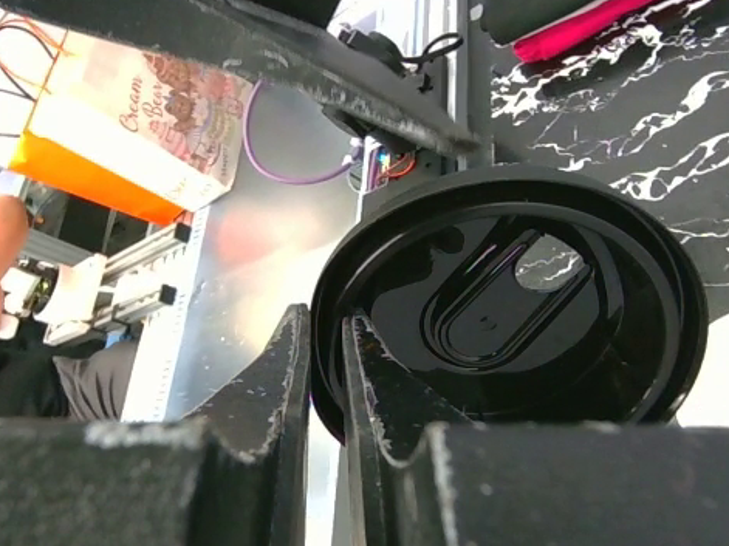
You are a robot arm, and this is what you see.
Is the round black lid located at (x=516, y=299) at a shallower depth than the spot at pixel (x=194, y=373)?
Yes
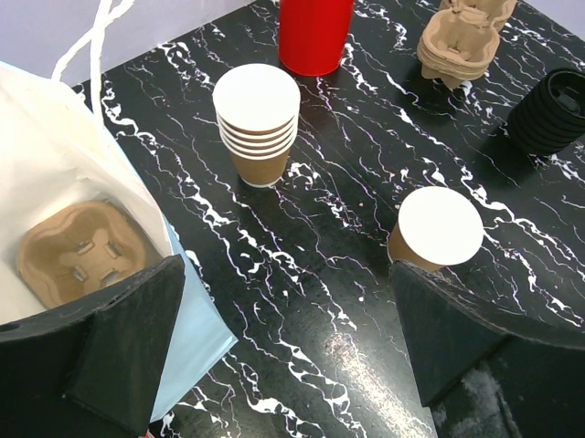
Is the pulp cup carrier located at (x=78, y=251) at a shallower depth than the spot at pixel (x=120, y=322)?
No
